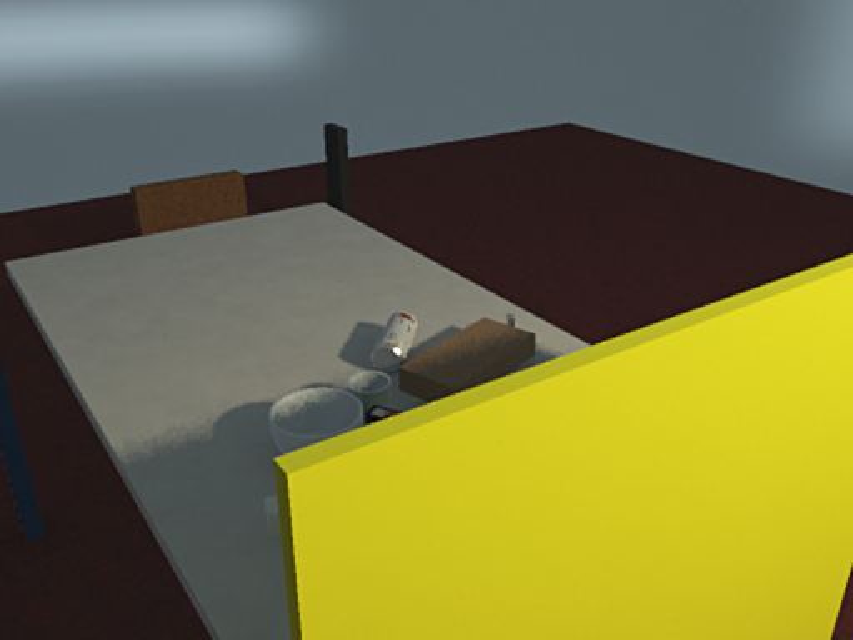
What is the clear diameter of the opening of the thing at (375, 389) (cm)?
5.6 cm
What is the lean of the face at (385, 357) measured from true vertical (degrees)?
1 deg
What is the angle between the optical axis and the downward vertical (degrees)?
65 deg
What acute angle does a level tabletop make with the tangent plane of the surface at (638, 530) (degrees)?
90 deg
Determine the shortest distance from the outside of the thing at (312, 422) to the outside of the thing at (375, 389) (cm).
1.5 cm
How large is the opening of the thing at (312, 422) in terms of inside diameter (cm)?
11.8 cm
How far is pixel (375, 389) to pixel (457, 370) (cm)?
12.7 cm
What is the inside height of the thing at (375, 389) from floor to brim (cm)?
5.2 cm
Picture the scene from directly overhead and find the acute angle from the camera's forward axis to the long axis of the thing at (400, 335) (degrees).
10 deg
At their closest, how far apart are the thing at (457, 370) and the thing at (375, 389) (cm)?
4.9 cm
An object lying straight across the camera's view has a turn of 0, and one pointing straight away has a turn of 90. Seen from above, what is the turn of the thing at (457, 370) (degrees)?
52 deg
